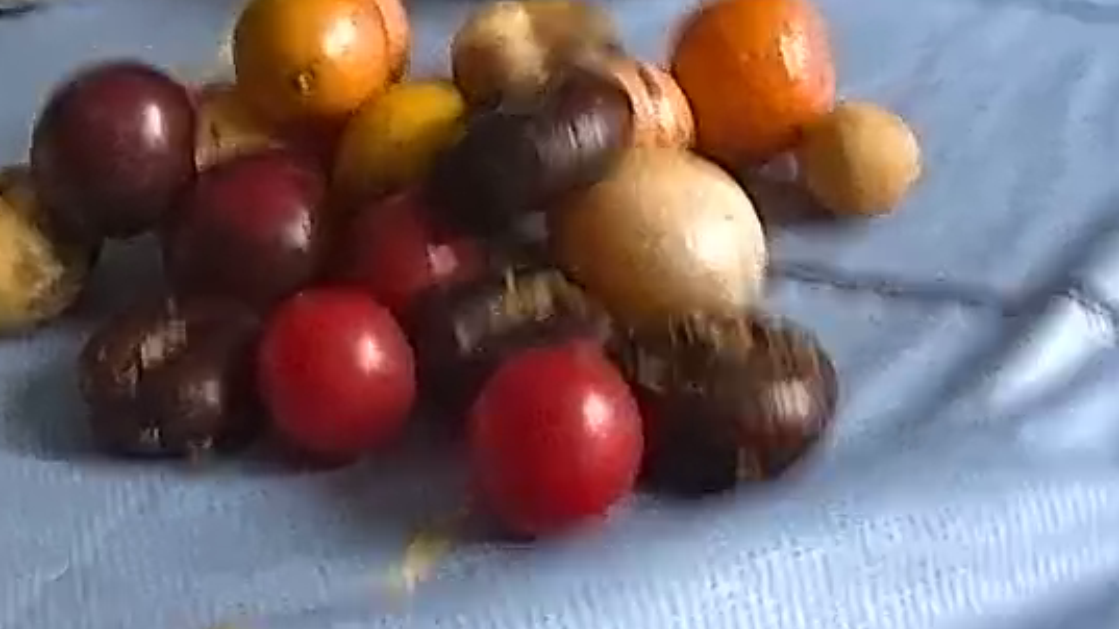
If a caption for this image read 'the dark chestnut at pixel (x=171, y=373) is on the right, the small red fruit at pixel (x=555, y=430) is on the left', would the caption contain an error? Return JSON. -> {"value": "yes"}
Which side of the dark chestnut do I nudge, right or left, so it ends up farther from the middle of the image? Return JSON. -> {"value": "right"}
